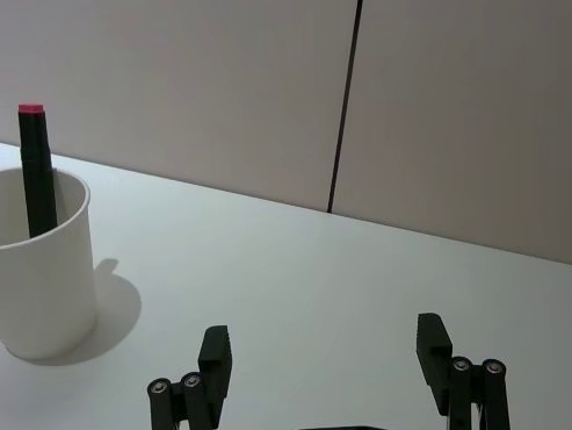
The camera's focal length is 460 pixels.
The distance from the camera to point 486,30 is 0.340m.
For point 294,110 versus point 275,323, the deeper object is point 294,110.
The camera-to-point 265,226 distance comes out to 0.465m.
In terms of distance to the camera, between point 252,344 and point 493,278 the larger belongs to point 493,278.
